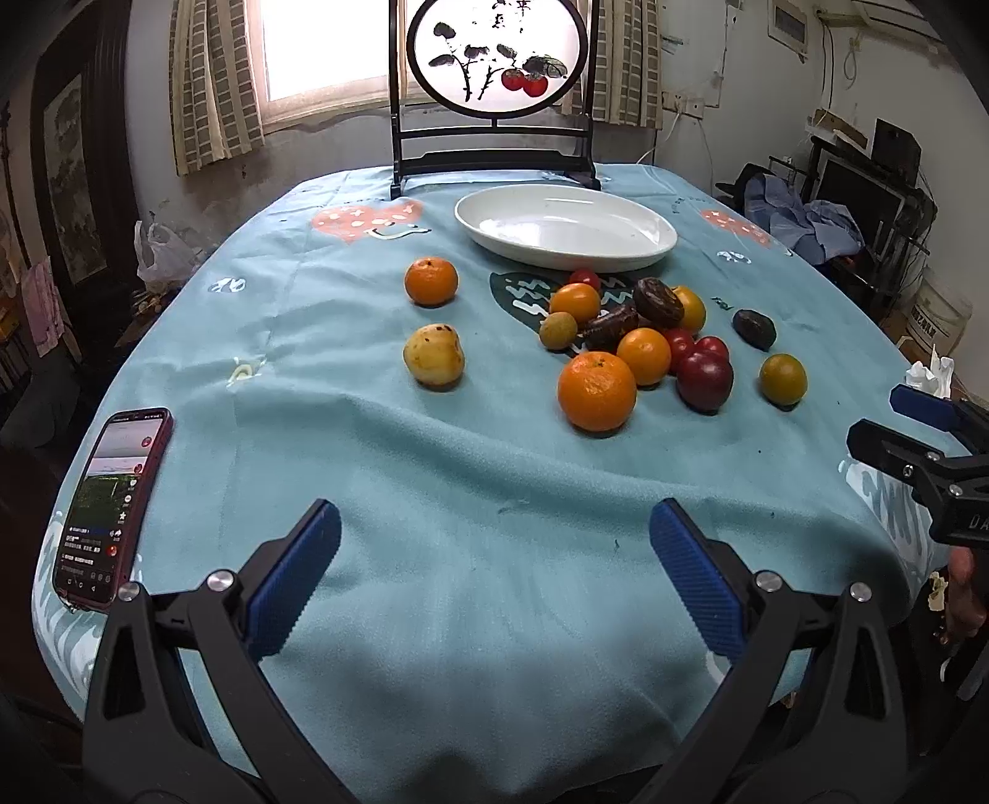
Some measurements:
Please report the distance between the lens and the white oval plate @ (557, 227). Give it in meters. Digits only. 0.433
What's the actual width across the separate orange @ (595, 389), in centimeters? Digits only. 4.4
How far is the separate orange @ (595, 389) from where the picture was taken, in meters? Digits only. 0.198
